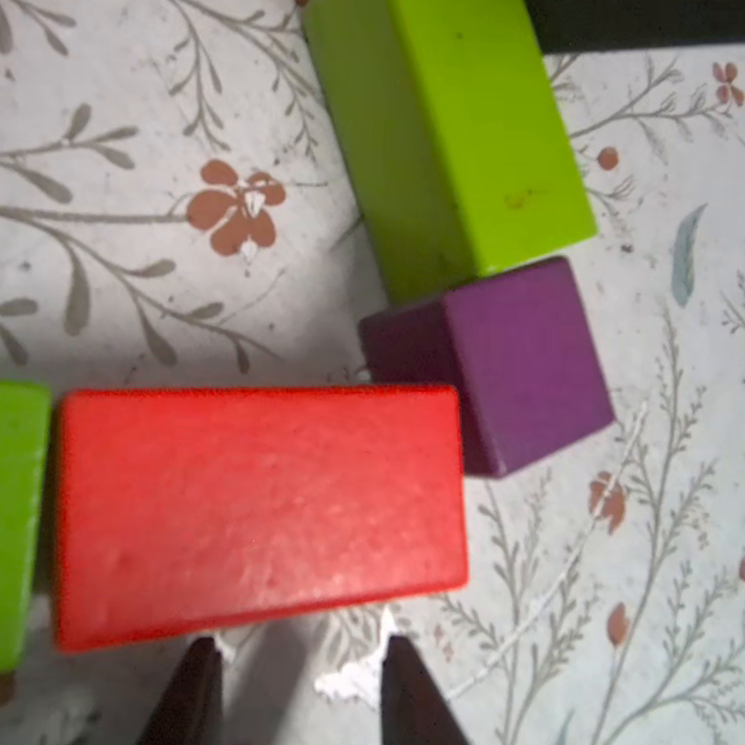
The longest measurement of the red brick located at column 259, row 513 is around 5.7 cm.
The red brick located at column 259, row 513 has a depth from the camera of 8.0 cm.
